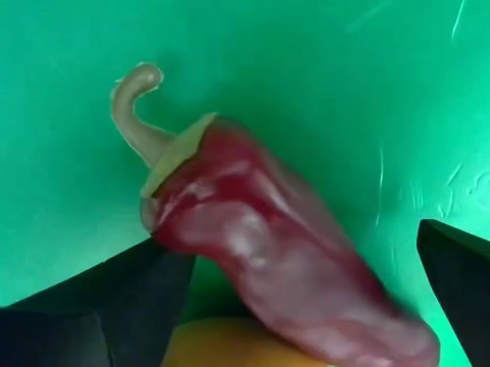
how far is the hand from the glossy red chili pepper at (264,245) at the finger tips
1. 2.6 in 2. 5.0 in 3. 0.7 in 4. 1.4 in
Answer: 4
